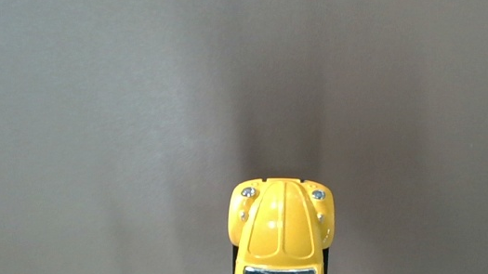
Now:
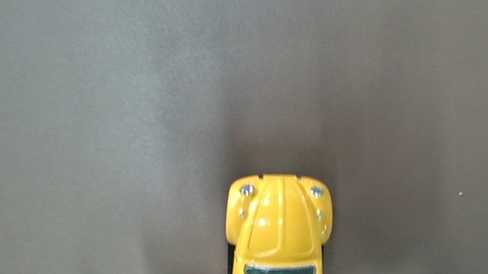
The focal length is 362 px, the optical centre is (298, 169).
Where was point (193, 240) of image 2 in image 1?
out of view
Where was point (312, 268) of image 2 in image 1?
moved
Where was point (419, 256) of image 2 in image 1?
out of view
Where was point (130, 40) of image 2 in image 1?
out of view
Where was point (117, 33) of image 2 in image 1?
out of view
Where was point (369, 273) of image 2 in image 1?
out of view
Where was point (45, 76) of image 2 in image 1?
out of view
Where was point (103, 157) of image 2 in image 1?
out of view
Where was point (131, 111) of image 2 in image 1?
out of view
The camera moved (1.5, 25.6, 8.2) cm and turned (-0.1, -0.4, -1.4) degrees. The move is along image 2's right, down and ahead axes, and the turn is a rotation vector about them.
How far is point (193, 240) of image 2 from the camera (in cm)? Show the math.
In image 1: out of view, so can't triangulate
Depth ≈ 17.1 cm
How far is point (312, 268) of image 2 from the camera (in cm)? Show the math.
In image 1: it moved, so can't triangulate
Depth ≈ 14.2 cm
